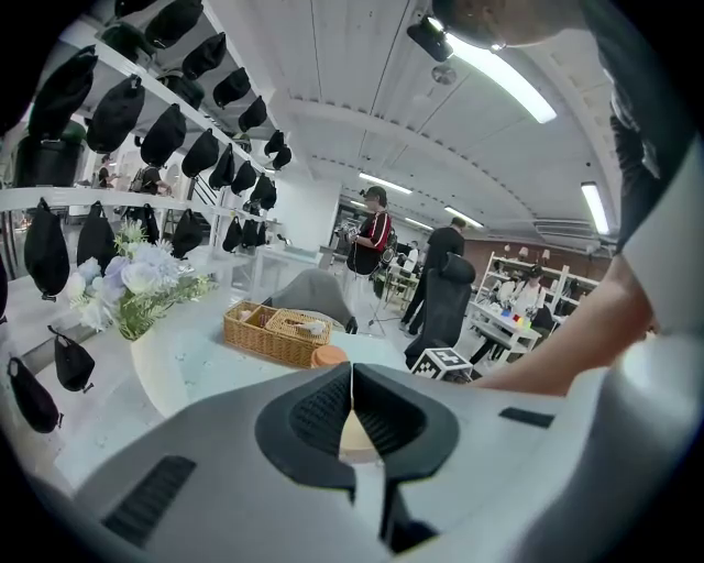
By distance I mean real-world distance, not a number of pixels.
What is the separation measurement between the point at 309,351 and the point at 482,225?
16.325 ft

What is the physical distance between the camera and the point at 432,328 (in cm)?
101.2

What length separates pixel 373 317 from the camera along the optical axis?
2652mm

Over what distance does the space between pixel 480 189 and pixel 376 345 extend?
3881 millimetres

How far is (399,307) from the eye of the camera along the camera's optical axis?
11.674 feet

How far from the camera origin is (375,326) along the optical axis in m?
2.371

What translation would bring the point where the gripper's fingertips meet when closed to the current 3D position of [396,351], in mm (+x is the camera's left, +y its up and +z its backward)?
(-175, -228, -514)

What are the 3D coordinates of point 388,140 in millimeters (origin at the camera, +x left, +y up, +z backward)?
(-656, 2431, -2326)

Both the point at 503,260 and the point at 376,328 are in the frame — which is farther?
the point at 503,260

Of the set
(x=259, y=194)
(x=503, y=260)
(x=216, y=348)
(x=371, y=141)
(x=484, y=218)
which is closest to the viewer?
(x=216, y=348)

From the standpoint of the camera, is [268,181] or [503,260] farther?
[503,260]

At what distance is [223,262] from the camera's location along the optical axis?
1144 millimetres

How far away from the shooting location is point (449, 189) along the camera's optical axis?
325.0 cm

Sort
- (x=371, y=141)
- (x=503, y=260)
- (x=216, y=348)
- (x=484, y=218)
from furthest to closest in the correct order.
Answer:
(x=484, y=218)
(x=503, y=260)
(x=371, y=141)
(x=216, y=348)

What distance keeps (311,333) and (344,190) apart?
5.680 m

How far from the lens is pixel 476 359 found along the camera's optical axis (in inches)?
39.04

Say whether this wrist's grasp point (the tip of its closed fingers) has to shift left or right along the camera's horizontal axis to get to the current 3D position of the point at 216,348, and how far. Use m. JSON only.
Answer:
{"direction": "left", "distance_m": 0.387}

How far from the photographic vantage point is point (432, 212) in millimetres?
4541

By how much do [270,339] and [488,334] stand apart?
135.4 centimetres

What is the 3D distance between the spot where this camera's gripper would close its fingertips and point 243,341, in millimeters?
452

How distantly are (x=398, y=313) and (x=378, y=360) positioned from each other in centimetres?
271.5

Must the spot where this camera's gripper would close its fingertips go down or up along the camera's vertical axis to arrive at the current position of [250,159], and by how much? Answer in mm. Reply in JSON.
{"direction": "up", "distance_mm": 960}

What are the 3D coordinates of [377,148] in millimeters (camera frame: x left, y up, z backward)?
(-523, 2554, -2699)

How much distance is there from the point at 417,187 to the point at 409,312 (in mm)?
3305

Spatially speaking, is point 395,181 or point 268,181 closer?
point 268,181

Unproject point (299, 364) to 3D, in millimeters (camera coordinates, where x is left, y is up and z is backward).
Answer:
(145, -239, -435)

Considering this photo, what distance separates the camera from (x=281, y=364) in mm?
421
